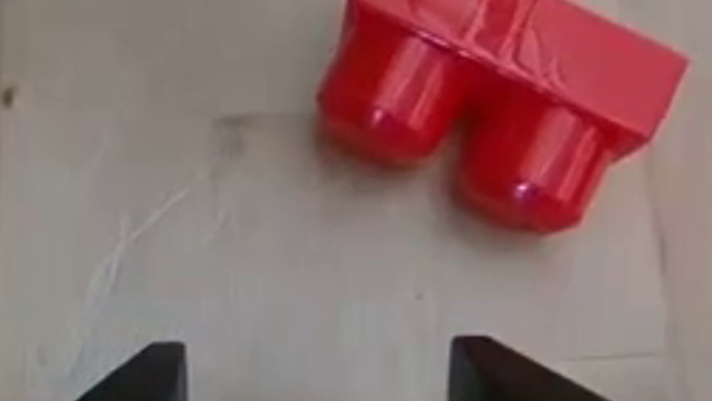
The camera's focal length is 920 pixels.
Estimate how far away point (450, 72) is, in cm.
17.7
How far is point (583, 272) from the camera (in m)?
0.191
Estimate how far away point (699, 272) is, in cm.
19.1
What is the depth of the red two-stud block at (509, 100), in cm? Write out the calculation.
True span ≈ 6.1 cm
Opposite edges: (343, 21), (626, 157)
Apparent span = √((626 - 343)² + (157 - 21)²) = 314 px
Depth = focal length × true span / apparent span = 920 × 6.1 / 314 = 17.9 cm
